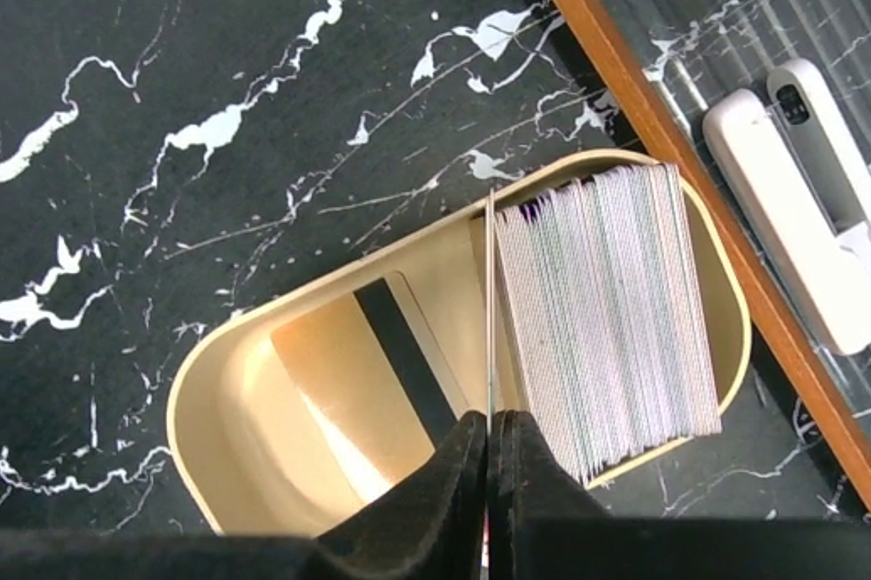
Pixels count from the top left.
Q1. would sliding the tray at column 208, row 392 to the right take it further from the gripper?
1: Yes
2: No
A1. 2: No

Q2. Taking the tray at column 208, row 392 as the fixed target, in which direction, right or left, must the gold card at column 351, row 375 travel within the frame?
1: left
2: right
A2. 1: left

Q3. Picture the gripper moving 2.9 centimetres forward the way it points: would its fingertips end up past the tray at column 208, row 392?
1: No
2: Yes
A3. 1: No

